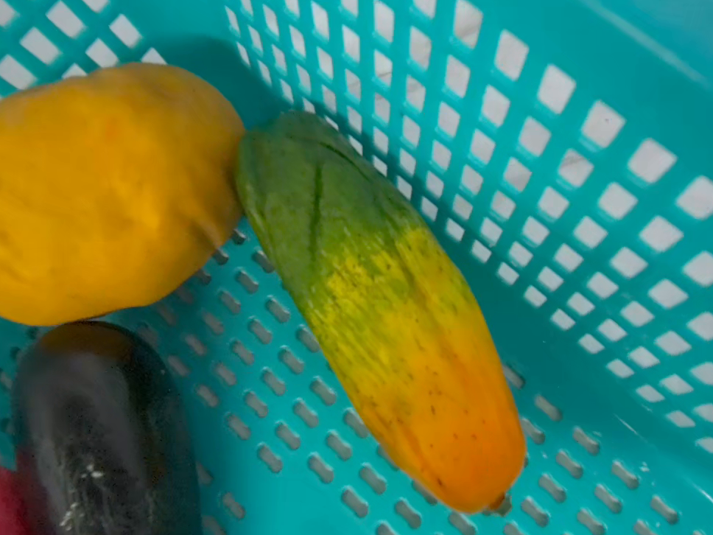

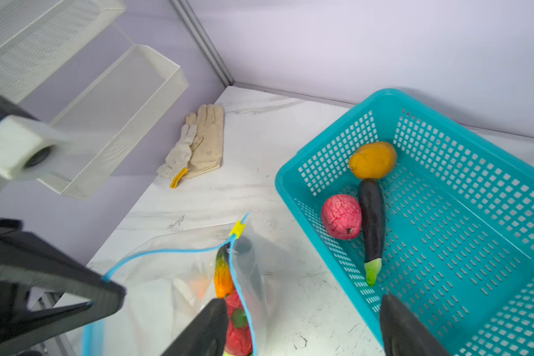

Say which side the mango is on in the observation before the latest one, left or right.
Left
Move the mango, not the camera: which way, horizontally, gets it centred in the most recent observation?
Left
